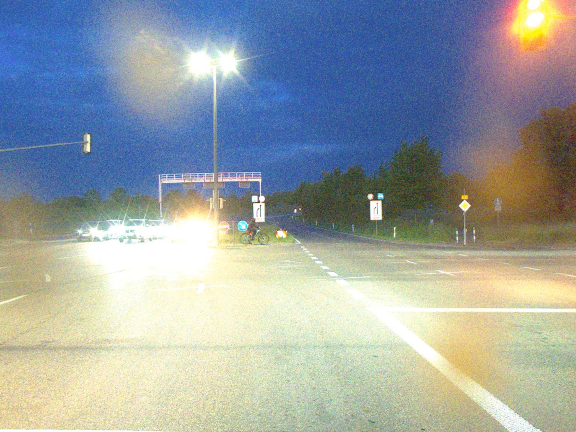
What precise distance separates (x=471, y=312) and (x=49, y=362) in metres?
7.24

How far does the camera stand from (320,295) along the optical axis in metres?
14.3

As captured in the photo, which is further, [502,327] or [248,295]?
[248,295]

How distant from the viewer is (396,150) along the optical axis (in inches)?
2821

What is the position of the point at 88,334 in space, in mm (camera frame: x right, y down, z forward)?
(-2736, 1553, 9070)

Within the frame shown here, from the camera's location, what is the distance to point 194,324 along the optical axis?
401 inches

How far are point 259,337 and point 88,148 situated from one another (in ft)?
118

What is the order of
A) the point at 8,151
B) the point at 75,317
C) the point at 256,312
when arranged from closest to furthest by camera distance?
the point at 75,317 → the point at 256,312 → the point at 8,151

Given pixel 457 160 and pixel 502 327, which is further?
pixel 457 160

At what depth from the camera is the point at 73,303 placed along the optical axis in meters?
12.6

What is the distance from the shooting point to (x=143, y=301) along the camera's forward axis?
42.6 feet

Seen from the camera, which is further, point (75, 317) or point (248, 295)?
point (248, 295)

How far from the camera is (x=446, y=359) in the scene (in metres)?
7.52

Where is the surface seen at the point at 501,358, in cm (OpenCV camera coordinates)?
(245, 156, 759)

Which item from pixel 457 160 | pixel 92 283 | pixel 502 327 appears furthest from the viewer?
pixel 457 160

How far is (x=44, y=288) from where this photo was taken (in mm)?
15533

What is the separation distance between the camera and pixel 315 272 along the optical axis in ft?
70.2

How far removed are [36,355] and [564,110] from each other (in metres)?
57.5

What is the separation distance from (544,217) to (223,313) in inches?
2057

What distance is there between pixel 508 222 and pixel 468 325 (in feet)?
168

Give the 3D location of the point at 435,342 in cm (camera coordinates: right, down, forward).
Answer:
(193, 158, 865)

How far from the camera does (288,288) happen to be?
15919 mm

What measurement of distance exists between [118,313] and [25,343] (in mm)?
2888
